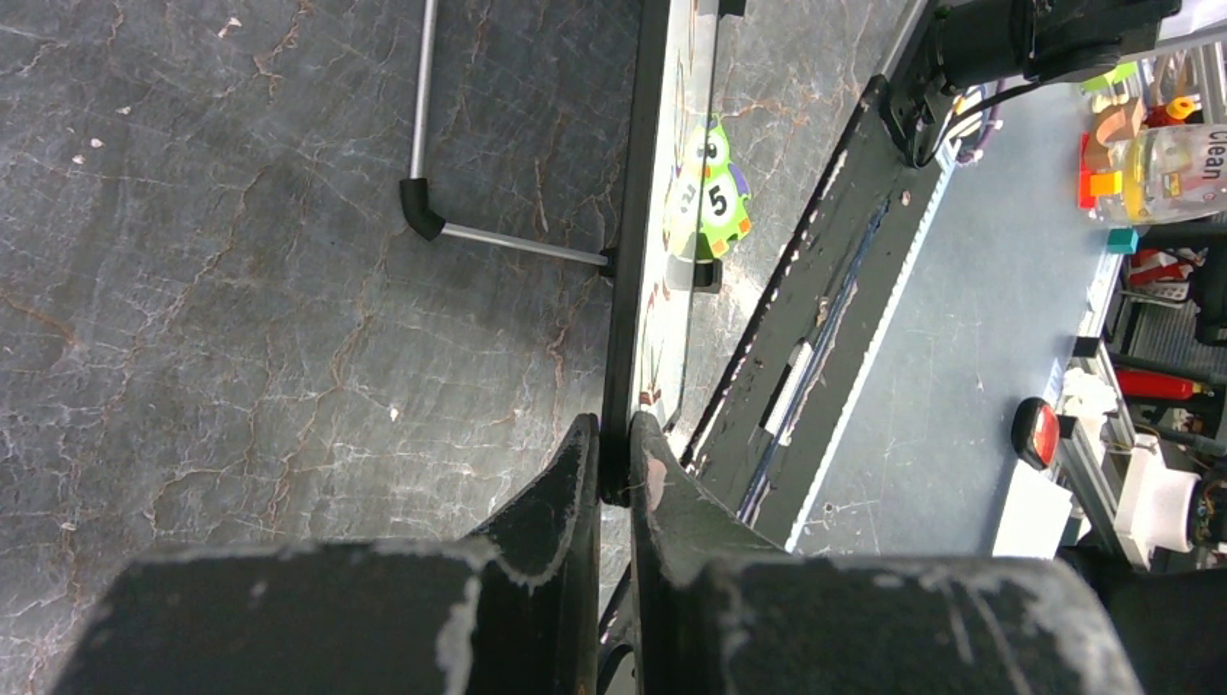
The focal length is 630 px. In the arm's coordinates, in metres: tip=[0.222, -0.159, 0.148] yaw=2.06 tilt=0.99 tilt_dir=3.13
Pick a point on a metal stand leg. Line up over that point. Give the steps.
Metal stand leg: pixel (427, 223)
Where the gripper would land: (419, 378)
Error right in the image: about 0.004 m
Error up in the image: about 0.065 m
Image right, in the arm's axes = (cos(yaw), sin(yaw)) = (cos(2.06), sin(2.06)) = (-0.470, 0.883)
Image up, in the arm's axes = (-sin(yaw), cos(yaw)) = (-0.883, -0.470)
Move = error right * image right + error up * image up = 0.004 * (-0.470, 0.883) + 0.065 * (-0.883, -0.470) = (-0.059, -0.027) m
Goal = tip + move = (0.222, -0.159) + (-0.059, -0.027) = (0.163, -0.186) m
Length of the move = sqrt((-0.059)^2 + (-0.027)^2) = 0.065 m
Lined up to begin with (within 0.02 m)? 0.065 >= 0.02, so no
